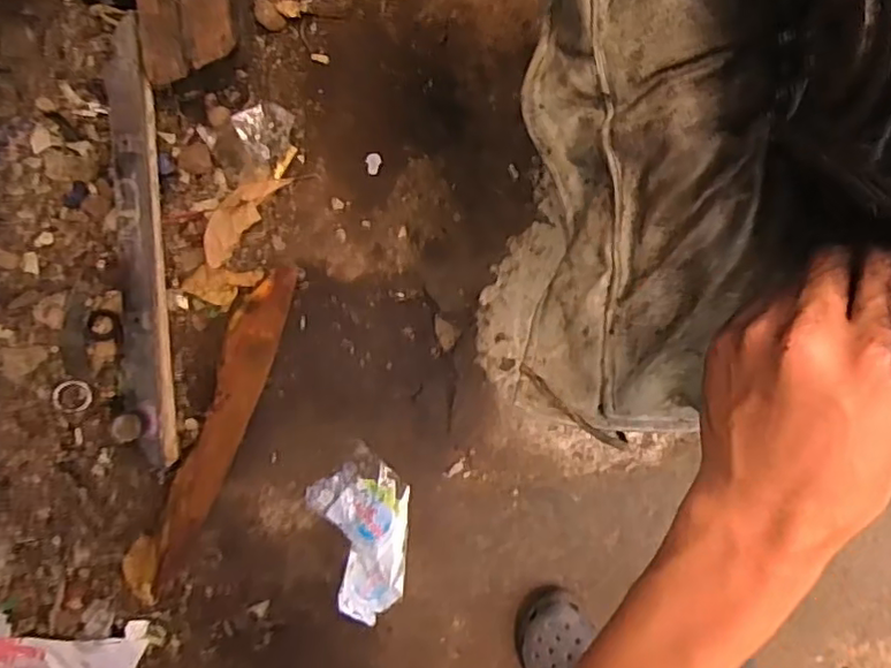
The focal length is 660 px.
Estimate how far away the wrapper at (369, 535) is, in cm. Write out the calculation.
Edge pixels: (347, 460), (390, 608)
Real span ~ 20.1 cm
Span in pixels = sqrt((390 - 347)**2 + (608 - 460)**2) = 154 px
Distance from the camera = focal length * real span / span in pixels = 660 * 20.1 / 154 = 86.1 cm
